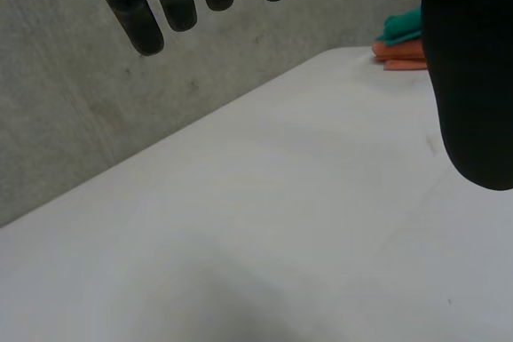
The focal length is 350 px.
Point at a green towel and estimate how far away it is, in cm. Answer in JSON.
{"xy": [401, 28], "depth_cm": 65.2}
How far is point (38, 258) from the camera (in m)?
0.432
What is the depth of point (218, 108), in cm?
79.7
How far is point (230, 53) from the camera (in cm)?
79.8
